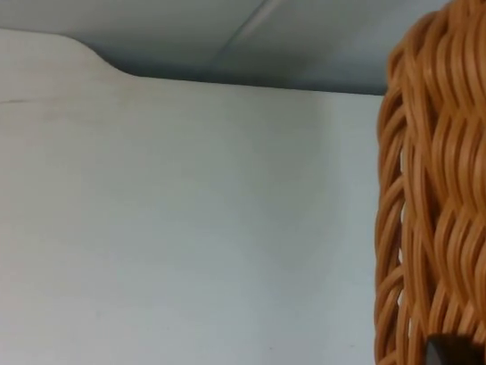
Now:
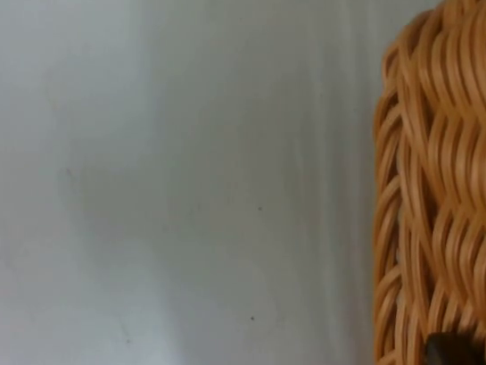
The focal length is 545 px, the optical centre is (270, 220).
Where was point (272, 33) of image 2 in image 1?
[173, 260]
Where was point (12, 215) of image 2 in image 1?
[70, 321]
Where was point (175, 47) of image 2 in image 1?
[135, 265]
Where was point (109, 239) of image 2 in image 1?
[102, 333]
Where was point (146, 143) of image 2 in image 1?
[120, 298]
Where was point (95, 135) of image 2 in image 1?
[103, 295]
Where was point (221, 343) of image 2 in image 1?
out of view
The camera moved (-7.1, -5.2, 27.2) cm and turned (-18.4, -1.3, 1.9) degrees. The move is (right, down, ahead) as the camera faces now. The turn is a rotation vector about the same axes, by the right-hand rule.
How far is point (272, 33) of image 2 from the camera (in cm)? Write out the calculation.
Same point in image 1: (173, 260)
Lens distortion: small
Without the rotation = (173, 260) rotated by (18.4, 1.3, -1.9) degrees = (182, 85)
Parallax in x = 182 - 272 = -90 px
Pixels from centre = 182 - 270 = -88 px
Depth = (focal length * move right - pixels from centre * move ahead) / parallax = (545 * (-7.1) - (-88) * 27.2) / (-90) = (-3869.5 - (-2393.6)) / (-90) = -1475.9 / (-90) = 16.4 cm
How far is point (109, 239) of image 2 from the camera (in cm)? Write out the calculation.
Same point in image 1: (102, 333)
Lens distortion: small
Without the rotation = (102, 333) rotated by (18.4, 1.3, -1.9) degrees = (119, 161)
Parallax in y = 161 - 239 = -78 px
Pixels from centre = 161 - 220 = -59 px
Depth = (focal length * move down - pixels from centre * move ahead) / parallax = (545 * (-5.2) - (-59) * 27.2) / (-78) = (-2834 - (-1604.8)) / (-78) = -1229.2 / (-78) = 15.8 cm
